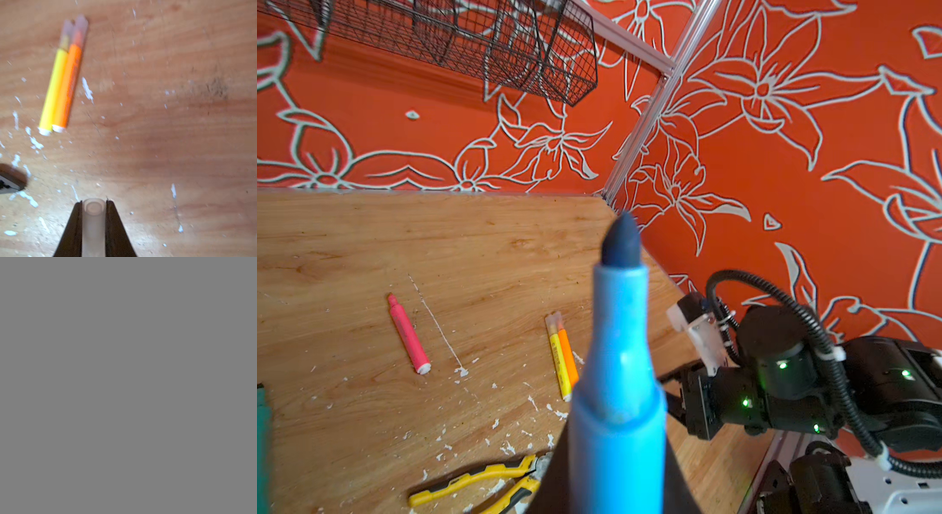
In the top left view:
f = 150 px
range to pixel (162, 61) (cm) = 18
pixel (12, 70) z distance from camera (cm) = 18
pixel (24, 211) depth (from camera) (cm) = 16
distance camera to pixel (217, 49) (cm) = 18
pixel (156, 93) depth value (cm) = 18
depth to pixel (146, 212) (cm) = 17
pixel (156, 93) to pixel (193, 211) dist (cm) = 12
